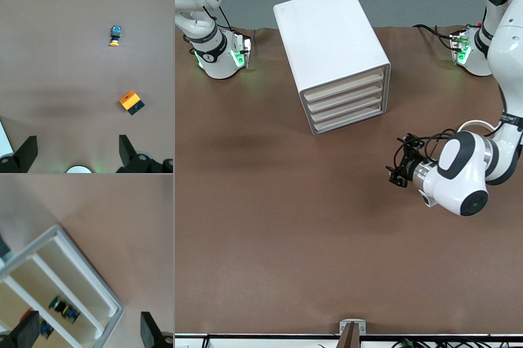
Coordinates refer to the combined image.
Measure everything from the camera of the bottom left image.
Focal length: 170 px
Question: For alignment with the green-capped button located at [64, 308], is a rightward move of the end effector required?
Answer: Nope.

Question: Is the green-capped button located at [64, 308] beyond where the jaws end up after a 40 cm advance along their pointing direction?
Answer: Nope.

